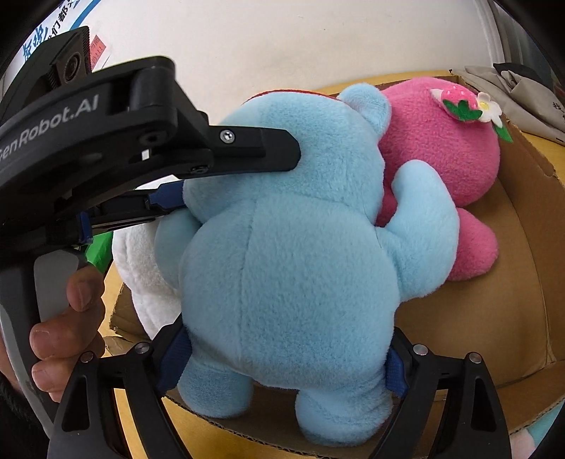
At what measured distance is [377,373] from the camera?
0.071 m

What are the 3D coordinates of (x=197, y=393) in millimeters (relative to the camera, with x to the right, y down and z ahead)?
(-43, 78, 87)

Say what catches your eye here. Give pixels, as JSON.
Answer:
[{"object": "strawberry ornament", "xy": [460, 102]}]

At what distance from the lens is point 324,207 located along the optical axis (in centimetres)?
7.7

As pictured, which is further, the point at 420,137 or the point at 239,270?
the point at 420,137

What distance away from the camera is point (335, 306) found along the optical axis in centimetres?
6.8

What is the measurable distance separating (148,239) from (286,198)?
0.105 meters

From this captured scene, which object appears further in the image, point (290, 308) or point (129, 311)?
point (129, 311)

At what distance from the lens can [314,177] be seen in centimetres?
7.8

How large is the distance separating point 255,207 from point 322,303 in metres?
0.041

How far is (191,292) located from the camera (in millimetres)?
82

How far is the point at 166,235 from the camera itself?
0.359 ft

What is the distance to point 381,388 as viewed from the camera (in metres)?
0.071

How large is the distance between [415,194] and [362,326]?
0.201 ft

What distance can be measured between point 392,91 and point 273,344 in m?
0.174

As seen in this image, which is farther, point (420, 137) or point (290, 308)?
point (420, 137)

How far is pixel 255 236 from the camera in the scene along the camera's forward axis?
7.4 centimetres

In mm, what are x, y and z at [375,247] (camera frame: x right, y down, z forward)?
(35, 1, 75)
